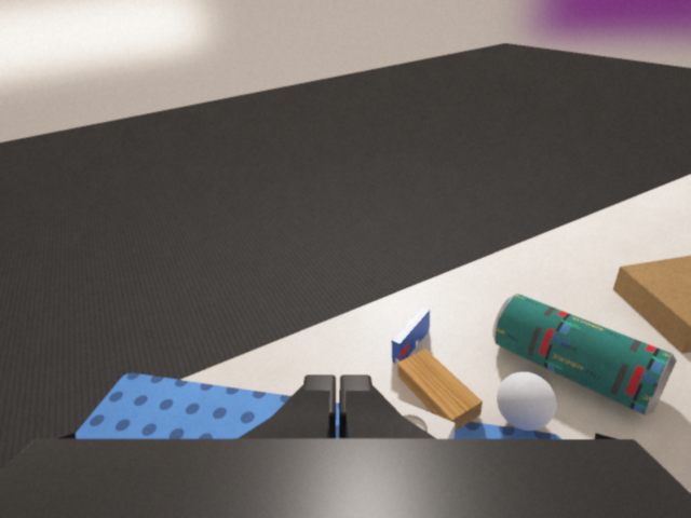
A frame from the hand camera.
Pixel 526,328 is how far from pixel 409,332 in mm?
102
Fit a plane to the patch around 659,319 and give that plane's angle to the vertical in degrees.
0
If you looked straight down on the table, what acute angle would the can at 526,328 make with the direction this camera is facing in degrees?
44
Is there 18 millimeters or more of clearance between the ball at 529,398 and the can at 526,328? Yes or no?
Yes
